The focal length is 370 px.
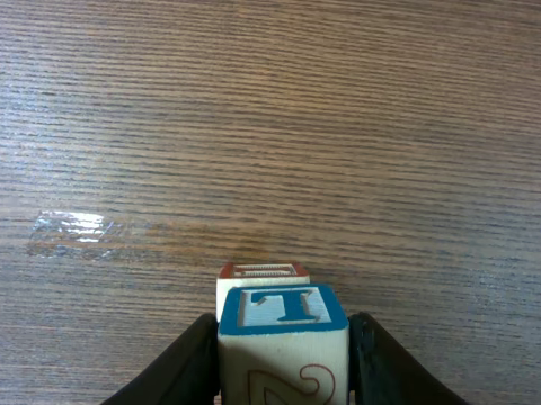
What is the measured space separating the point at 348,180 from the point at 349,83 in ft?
0.132

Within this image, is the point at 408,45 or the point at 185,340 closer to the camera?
the point at 185,340

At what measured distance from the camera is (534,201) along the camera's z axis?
15.1 cm

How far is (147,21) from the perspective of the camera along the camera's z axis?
0.488 ft

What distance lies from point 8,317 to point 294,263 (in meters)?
0.112

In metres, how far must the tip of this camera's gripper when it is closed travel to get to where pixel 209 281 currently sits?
0.058

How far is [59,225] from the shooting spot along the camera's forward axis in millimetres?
145

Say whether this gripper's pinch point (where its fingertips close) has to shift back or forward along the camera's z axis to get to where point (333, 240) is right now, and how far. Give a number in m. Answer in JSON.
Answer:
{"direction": "forward", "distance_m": 0.053}

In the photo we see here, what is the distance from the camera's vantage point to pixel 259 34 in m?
0.150

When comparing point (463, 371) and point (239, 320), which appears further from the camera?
point (463, 371)

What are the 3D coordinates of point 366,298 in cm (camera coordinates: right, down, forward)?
(3.9, 3.9, 14.8)

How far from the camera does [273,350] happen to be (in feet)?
0.267

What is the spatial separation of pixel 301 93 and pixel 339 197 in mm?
45

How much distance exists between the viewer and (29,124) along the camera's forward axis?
0.146m

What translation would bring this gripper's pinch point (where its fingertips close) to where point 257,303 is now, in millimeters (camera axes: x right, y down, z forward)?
(-7, -8, 1)

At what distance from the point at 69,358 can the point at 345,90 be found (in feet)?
0.502

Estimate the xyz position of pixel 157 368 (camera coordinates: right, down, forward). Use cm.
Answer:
(-2.0, 3.0, 6.6)

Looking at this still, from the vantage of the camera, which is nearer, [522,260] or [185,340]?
[185,340]

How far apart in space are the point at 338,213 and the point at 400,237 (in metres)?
0.028

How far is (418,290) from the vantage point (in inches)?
5.84

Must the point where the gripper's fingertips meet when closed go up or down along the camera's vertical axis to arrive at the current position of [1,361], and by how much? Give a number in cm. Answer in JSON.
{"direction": "down", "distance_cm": 2.7}

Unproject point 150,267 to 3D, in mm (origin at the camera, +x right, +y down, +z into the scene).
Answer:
(-47, 25, 146)

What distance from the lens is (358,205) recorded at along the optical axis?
0.149 m

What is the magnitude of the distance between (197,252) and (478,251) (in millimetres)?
116

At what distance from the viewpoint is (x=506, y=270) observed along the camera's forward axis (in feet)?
0.491
